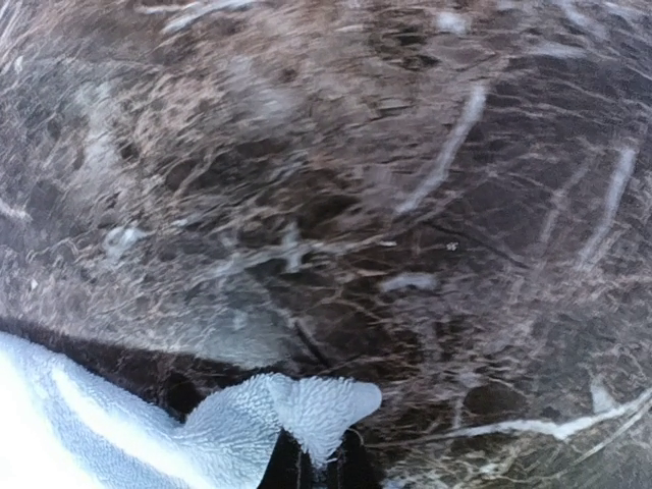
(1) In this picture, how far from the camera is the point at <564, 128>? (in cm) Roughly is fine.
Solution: 8 cm
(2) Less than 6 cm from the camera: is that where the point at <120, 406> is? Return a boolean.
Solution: False
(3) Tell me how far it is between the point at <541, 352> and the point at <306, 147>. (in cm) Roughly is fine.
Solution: 9 cm
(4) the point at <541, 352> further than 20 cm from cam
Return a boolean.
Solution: False
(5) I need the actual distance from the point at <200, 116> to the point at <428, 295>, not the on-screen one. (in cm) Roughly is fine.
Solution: 8 cm
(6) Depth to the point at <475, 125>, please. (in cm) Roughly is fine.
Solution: 8 cm
